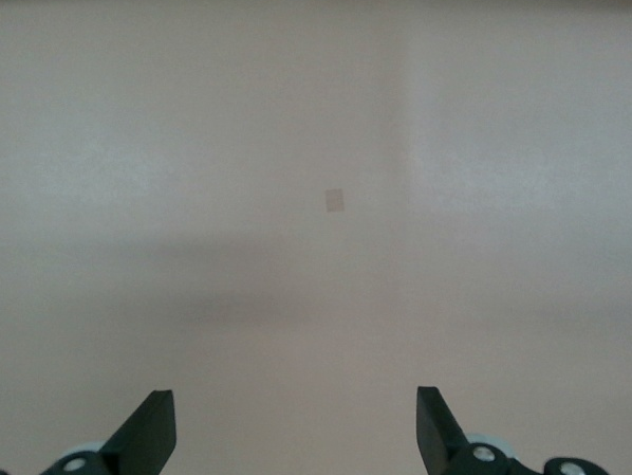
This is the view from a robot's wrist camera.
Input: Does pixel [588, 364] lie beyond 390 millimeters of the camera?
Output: Yes.
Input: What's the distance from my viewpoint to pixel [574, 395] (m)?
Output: About 0.557 meters.
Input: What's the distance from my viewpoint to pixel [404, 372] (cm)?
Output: About 57.3 centimeters.
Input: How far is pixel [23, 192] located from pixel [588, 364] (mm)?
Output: About 831 millimeters.
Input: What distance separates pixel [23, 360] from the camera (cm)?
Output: About 61.0 centimeters.
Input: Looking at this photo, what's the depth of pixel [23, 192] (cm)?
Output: About 59.0 centimeters.
